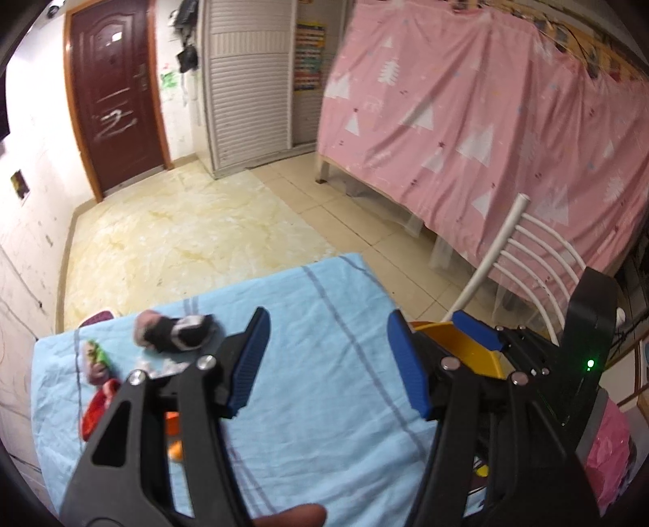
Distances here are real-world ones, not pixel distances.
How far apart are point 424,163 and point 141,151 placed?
2402mm

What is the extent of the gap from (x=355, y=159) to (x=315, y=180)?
517mm

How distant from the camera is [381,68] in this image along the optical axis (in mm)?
1142

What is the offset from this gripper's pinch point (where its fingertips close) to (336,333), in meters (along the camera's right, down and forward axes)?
(0.009, 0.053, 0.144)

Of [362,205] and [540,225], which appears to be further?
[362,205]

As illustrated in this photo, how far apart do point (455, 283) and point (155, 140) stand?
107.91 inches

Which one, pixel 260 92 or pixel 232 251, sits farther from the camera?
pixel 260 92

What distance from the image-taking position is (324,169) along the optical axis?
1.87 m

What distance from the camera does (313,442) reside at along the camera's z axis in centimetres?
18.7

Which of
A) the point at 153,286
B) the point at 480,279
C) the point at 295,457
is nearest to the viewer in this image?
the point at 295,457

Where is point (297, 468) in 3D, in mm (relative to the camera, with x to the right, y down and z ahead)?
(-28, 195, 166)

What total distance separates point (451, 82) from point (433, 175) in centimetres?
53.1

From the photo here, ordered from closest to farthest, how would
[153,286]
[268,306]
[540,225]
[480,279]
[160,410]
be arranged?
[160,410] < [268,306] < [540,225] < [480,279] < [153,286]

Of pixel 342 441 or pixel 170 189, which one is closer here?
pixel 342 441

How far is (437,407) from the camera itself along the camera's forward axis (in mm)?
62

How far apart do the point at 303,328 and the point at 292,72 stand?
214.8 centimetres

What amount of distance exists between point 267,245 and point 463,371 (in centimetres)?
141.2

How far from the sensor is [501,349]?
0.16 m

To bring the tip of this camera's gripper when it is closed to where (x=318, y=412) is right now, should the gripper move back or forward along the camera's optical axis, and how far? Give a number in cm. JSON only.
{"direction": "forward", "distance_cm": 7.9}

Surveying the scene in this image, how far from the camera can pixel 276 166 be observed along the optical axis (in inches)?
82.75

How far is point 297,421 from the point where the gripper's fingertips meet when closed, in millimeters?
147

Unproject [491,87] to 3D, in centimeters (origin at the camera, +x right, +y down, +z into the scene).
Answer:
(78.4, -81.3, 80.1)

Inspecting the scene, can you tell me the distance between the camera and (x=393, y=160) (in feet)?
4.41

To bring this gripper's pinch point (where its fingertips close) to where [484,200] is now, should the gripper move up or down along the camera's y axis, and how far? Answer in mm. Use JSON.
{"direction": "up", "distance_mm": 305}

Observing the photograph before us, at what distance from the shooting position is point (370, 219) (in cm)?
167.5

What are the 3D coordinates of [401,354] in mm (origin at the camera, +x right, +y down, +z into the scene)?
(31, 42, 98)

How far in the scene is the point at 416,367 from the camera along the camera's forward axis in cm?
8.0
